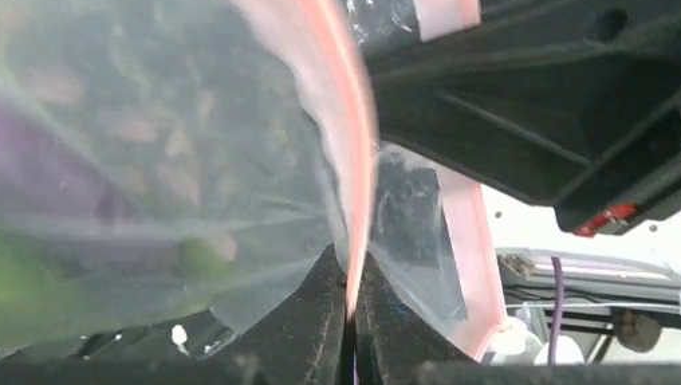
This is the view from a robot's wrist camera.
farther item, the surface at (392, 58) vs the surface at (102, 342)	The surface at (102, 342)
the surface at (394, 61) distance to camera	14.8 centimeters
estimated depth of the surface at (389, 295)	10.6 centimeters
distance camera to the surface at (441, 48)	14.3 centimeters
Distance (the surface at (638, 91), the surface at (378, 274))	7.8 centimeters
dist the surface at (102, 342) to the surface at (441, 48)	39.3 centimeters
